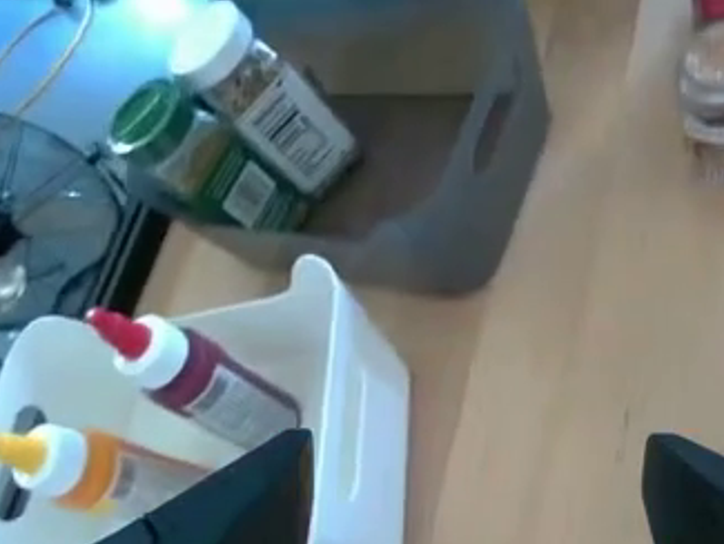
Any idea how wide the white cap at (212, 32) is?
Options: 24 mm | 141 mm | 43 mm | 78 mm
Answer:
43 mm
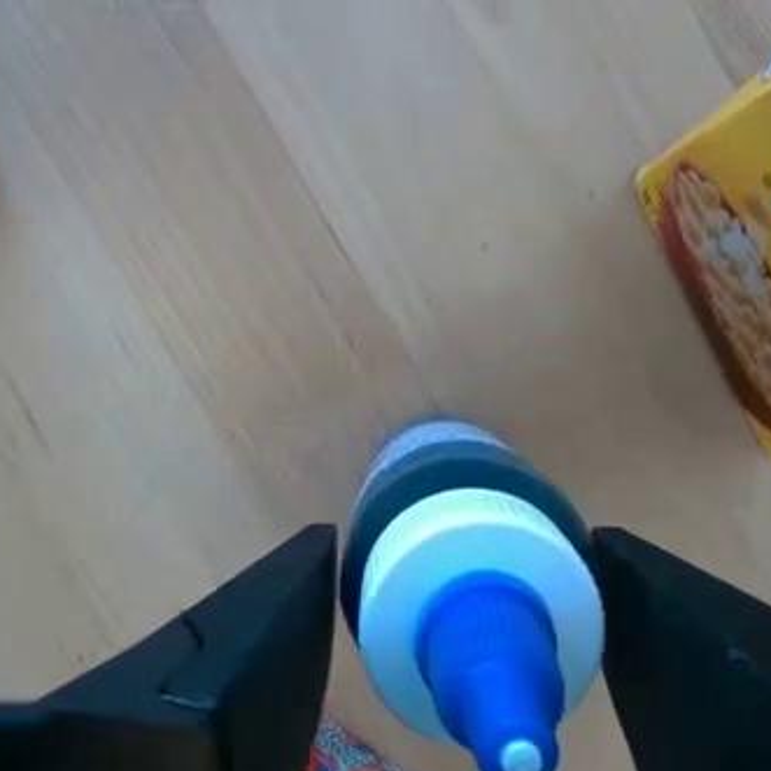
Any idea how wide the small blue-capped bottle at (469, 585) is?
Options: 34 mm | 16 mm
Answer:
34 mm
